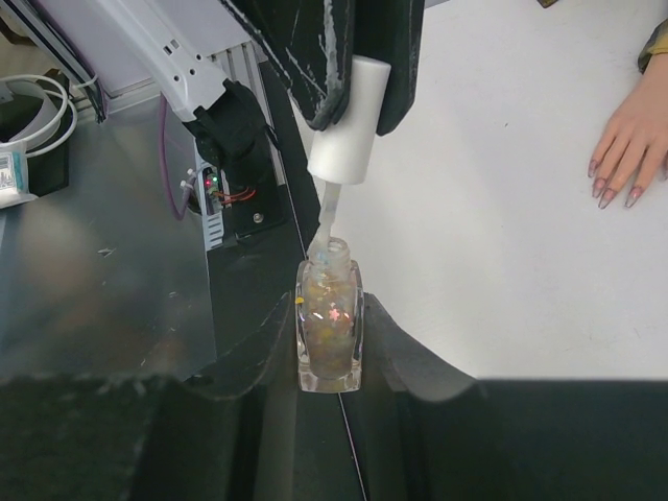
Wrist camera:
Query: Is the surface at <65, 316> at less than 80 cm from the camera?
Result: Yes
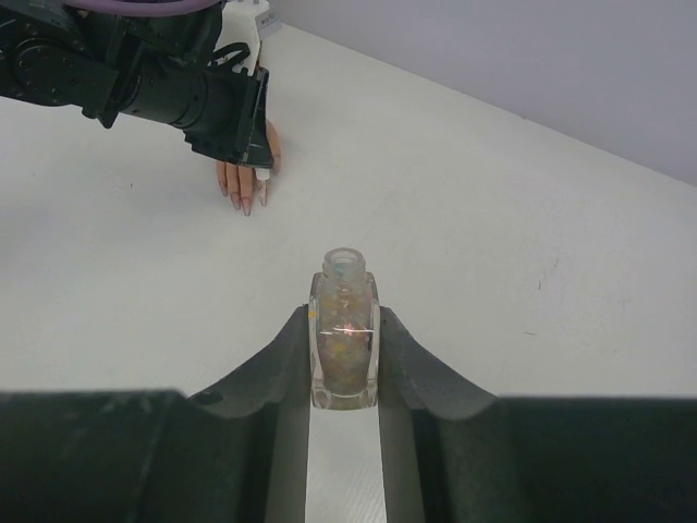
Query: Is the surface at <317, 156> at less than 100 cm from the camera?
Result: Yes
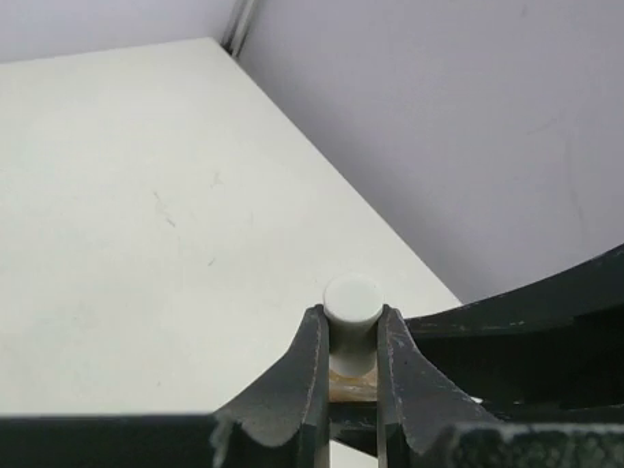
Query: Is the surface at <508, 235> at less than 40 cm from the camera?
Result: No
